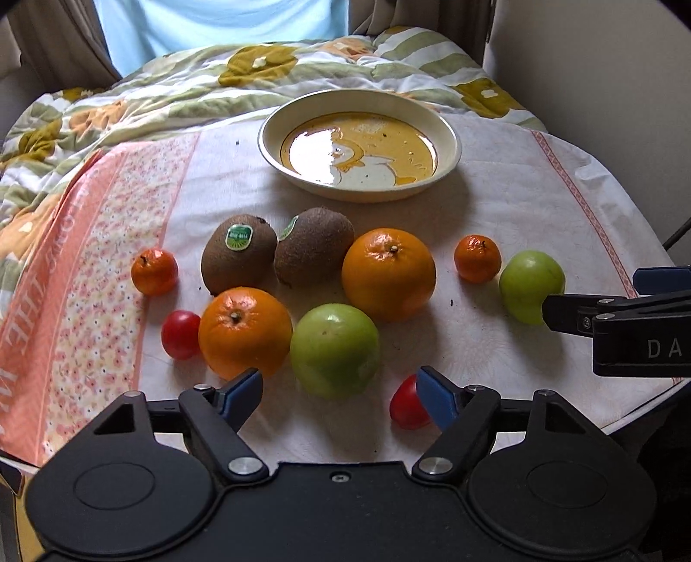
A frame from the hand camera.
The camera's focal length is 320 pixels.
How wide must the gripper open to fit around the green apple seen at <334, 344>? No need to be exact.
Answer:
I'd put it at 2 inches.
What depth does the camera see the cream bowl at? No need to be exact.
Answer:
13 inches or so.
